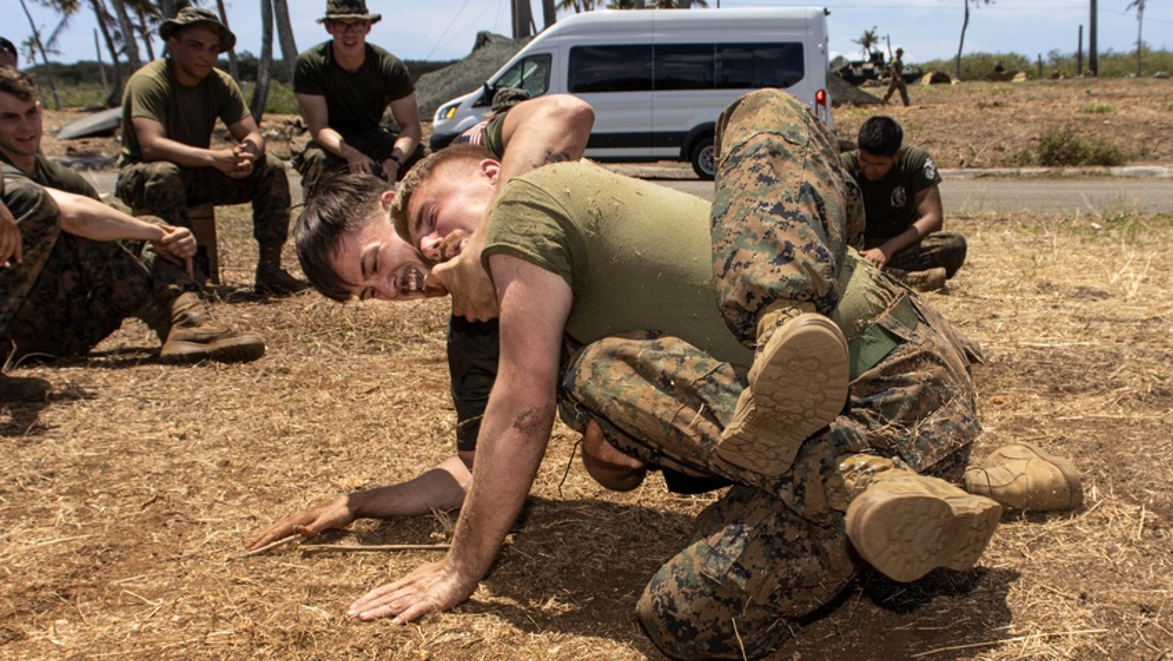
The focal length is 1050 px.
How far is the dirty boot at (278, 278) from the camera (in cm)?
594.9
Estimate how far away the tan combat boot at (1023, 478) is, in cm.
285.4
